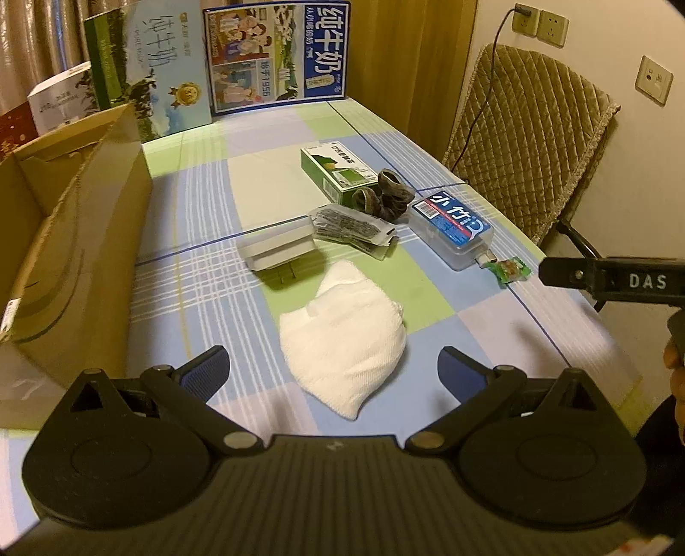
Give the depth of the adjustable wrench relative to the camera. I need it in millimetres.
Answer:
no adjustable wrench in view
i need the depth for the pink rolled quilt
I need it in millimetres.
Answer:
not in frame
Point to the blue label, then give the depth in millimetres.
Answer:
<451, 228>, 297 millimeters
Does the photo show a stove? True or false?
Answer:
false
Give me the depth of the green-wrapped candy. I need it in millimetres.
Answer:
293
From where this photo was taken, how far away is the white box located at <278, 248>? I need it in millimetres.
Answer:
256
